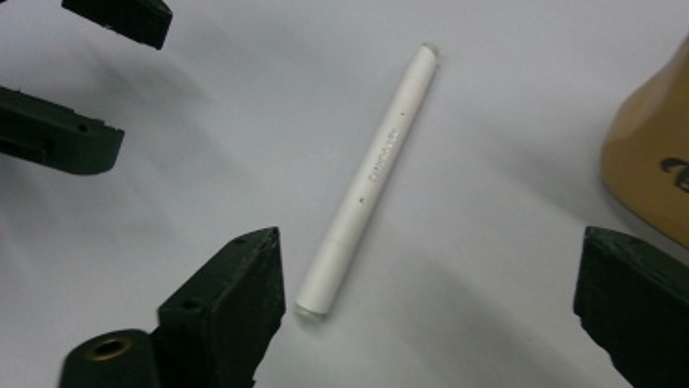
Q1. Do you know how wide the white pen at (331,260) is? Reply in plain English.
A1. 0.012 m, roughly.

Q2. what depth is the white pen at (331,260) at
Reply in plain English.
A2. Its depth is about 0.151 m.

